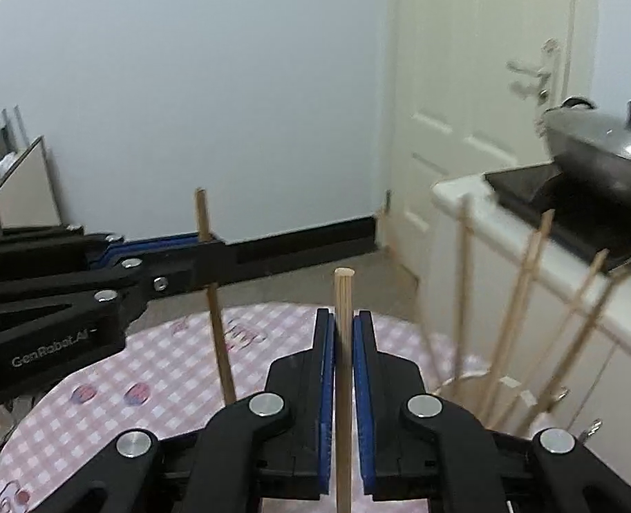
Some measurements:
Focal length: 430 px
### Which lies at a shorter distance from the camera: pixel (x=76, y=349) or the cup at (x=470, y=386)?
pixel (x=76, y=349)

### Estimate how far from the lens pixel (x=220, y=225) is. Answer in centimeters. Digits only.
178.3

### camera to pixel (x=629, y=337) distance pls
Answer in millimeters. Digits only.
371

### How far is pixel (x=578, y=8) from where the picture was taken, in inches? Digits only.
28.7

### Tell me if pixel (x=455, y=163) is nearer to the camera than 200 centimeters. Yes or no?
yes

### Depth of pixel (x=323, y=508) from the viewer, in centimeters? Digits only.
31.5

